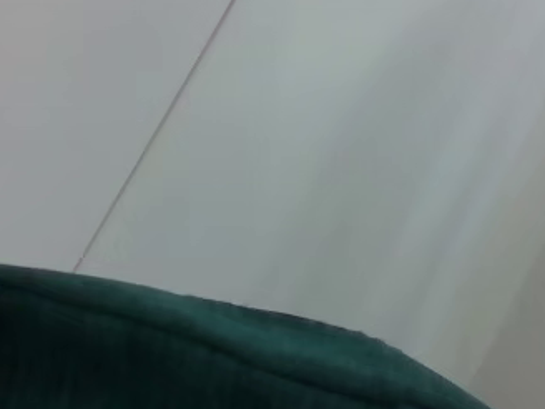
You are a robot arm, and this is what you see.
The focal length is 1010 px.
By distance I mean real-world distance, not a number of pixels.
Report the point-to-point distance between point <132, 137> and point <363, 266>.
approx. 46.4 centimetres
Figure out the depth difference between point <459, 320> and the closer point <132, 137>
approx. 78.8 centimetres
Of the two, point <122, 248> and point <296, 285>, which one is farther back?
point <296, 285>
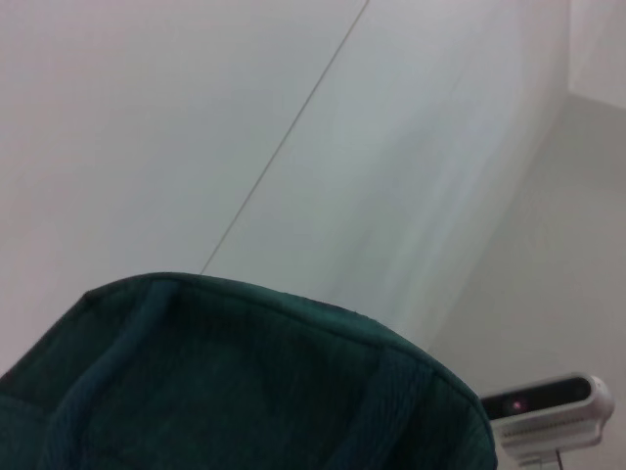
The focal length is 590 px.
Report the point-to-point distance between point <514, 114> and point <77, 177>.
approx. 115.3 centimetres
Figure out the depth difference between point <564, 81> and the closer point <388, 61>
approx. 84.0 centimetres
Of the two, point <77, 177> and point <587, 18>, which one is farther back?
point <587, 18>
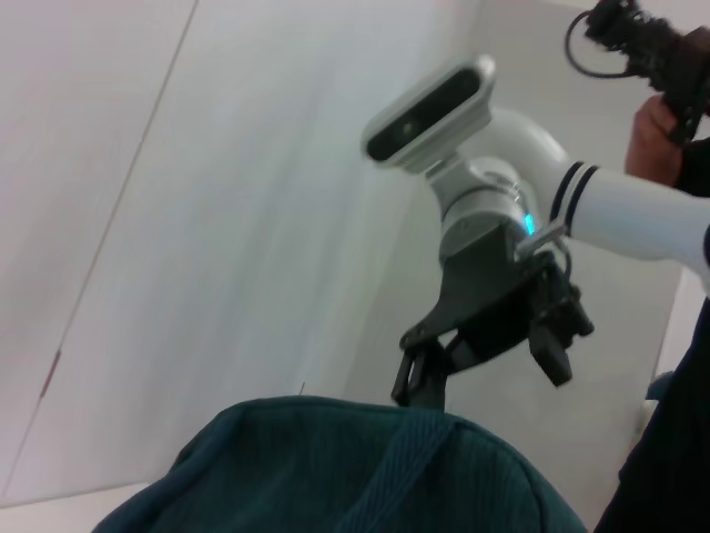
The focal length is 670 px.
Report the point-to-point distance between point <202, 257> and point <276, 289>.
approx. 26.6 centimetres
Of the two, point <226, 72> and point <477, 415>, which one is farther back?
point <477, 415>
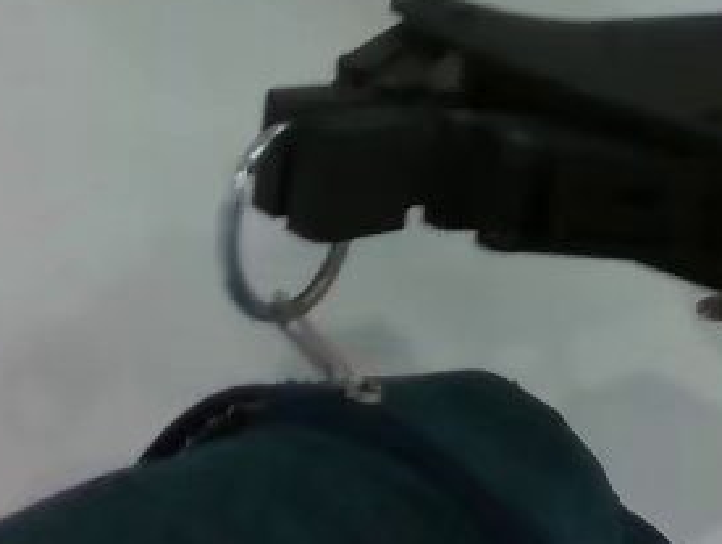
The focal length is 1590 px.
Report the point-to-point distance between point <137, 427> and point <400, 187>.
approx. 19.3 centimetres
Of the two, point <573, 342> and point <400, 187>, which one is farther back?
point <573, 342>
